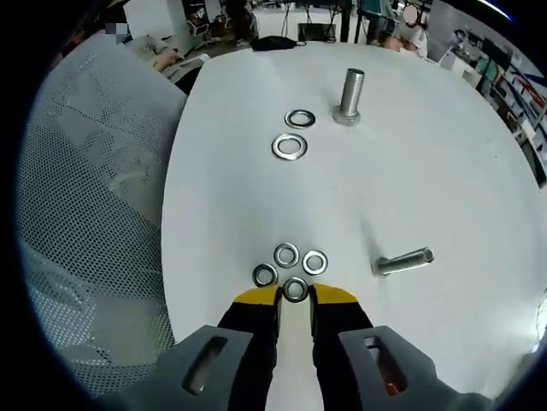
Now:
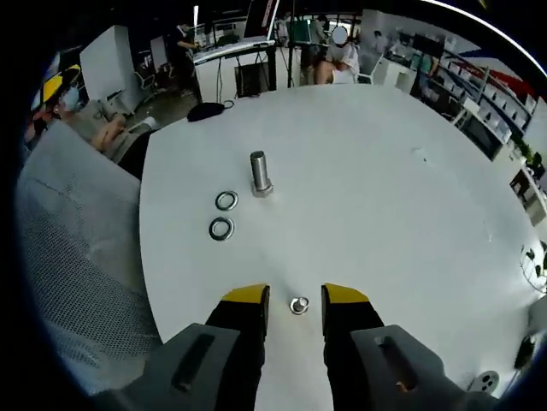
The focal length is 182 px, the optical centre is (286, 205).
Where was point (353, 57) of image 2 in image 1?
[422, 40]
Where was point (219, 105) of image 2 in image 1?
[290, 41]
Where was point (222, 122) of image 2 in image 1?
[294, 55]
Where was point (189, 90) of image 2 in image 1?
[245, 41]
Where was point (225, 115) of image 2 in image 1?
[297, 50]
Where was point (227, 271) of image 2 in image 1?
[290, 198]
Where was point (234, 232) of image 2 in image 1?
[306, 152]
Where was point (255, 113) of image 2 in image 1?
[332, 54]
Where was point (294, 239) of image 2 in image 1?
[381, 179]
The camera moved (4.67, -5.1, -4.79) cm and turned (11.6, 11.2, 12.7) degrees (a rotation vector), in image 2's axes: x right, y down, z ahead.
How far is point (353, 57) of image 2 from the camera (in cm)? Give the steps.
In image 1: (422, 40)
Lens distortion: too large to triangulate
Depth by eye ≈ 137.4 cm
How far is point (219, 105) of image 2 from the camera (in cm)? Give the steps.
In image 1: (290, 41)
Lens distortion: too large to triangulate
Depth by eye ≈ 43.3 cm
